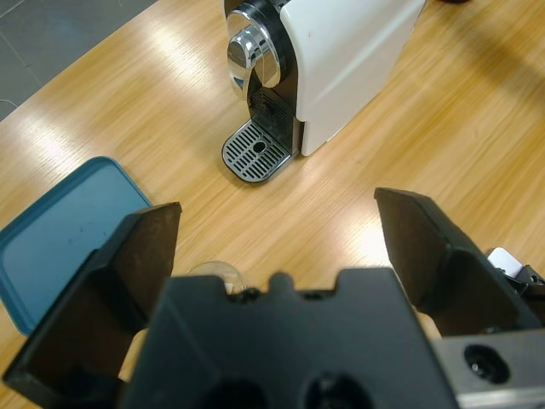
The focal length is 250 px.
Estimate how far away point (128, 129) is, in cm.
39.8
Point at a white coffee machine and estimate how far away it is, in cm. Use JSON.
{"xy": [309, 61], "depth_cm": 20.5}
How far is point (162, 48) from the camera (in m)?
0.429
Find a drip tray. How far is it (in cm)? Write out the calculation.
Location: (250, 152)
Endpoints: (233, 134), (273, 174)
Size in the image = sqrt((273 - 233)^2 + (174 - 134)^2) = 57 px
Actual size ≈ 8.3 cm
Distance = focal length * actual size / size in the image = 250 * 8.3 / 57 = 36.4 cm
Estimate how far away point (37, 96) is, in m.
0.415
